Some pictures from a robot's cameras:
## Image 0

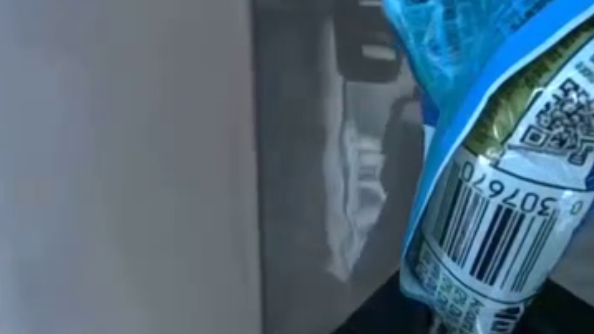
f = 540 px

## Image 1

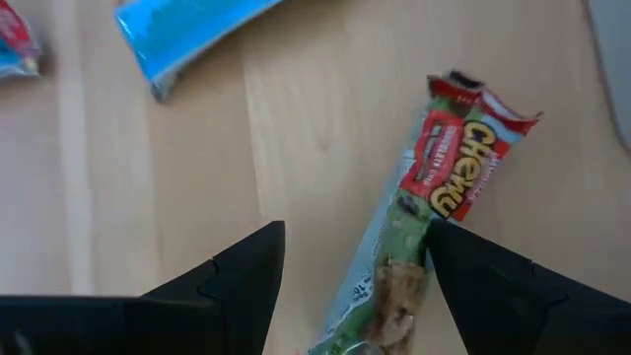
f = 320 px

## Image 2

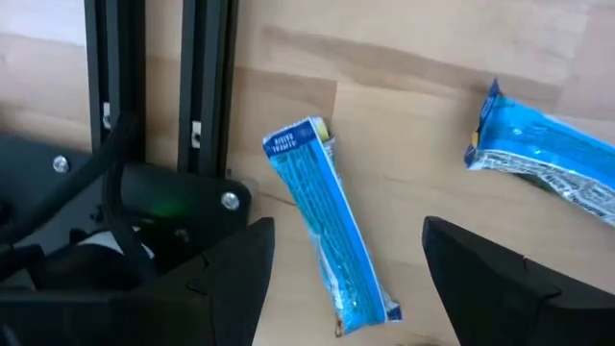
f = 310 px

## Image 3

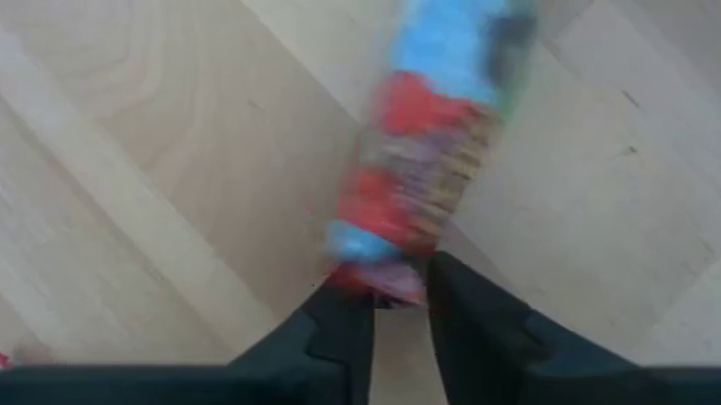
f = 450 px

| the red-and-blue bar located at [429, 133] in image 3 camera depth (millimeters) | 91 |
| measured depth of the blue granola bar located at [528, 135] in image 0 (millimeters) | 61 |
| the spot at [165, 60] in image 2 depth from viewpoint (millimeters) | 170 |
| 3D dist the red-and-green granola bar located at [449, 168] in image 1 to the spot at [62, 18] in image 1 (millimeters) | 189 |
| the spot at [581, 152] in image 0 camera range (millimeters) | 62 |
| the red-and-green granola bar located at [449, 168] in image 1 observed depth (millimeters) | 101 |
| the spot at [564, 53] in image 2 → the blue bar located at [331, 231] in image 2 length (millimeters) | 138 |
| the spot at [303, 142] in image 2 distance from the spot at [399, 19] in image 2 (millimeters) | 75 |
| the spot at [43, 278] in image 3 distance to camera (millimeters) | 104 |
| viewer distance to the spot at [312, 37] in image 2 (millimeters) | 154 |
